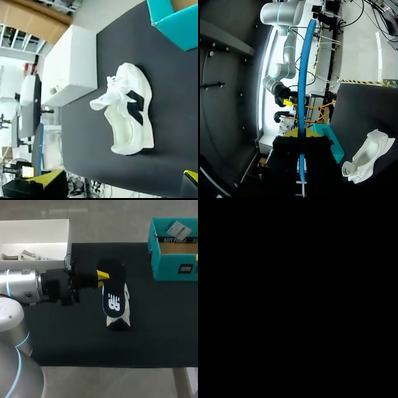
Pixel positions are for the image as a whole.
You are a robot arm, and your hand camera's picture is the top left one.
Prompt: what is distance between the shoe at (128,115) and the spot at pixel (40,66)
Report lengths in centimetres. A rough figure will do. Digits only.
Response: 501

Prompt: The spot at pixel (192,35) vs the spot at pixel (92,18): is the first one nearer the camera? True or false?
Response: true

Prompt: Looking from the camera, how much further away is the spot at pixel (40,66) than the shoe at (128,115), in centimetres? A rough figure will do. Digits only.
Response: 448

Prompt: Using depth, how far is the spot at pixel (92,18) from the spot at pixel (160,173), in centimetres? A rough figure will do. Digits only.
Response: 273

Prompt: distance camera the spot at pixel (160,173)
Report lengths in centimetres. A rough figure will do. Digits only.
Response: 41

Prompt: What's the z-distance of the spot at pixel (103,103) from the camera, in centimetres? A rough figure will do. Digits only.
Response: 42

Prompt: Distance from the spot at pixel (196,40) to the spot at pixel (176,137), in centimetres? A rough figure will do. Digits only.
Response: 26

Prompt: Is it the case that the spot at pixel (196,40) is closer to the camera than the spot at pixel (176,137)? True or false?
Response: true

